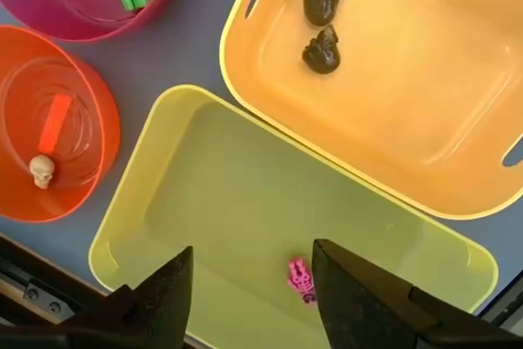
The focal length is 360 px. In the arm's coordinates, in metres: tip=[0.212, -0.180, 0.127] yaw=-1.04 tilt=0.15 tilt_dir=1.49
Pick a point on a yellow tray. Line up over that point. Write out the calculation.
Yellow tray: pixel (219, 192)
Spot straight below the gripper: (251, 170)
Offset right in the image ≈ -0.022 m
Offset up in the image ≈ -0.016 m
Image right, in the arm's axes = (cos(yaw), sin(yaw)) = (cos(-1.04), sin(-1.04)) = (0.506, -0.862)
Image up, in the arm's axes = (-sin(yaw), cos(yaw)) = (0.862, 0.506)
Move = offset right · image right + offset up · image up = -0.022 · (0.506, -0.862) + (-0.016) · (0.862, 0.506) = (-0.025, 0.011) m
Target = tip + move = (0.212, -0.180) + (-0.025, 0.011) = (0.187, -0.169) m
Length of the move = √((-0.025)² + 0.011²) = 0.027 m
Lined up already (within 0.02 m)? 0.027 ≥ 0.02, so no
